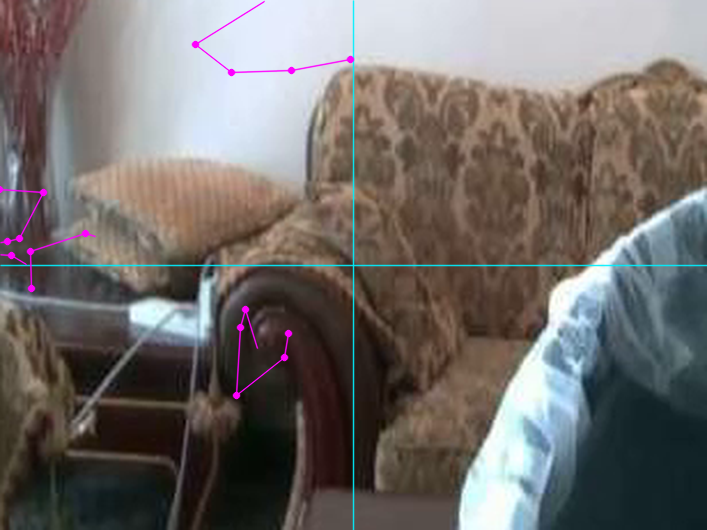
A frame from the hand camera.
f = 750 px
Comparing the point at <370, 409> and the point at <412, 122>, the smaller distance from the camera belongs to the point at <370, 409>.
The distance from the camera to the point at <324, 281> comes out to 1.50 meters.
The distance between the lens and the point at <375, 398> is 1.52 meters.
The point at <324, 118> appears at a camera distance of 2.08 meters.
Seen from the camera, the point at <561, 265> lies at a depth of 1.99 meters.
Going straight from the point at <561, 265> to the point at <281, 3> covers 1.03 meters.
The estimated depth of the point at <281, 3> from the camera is 2.33 meters.
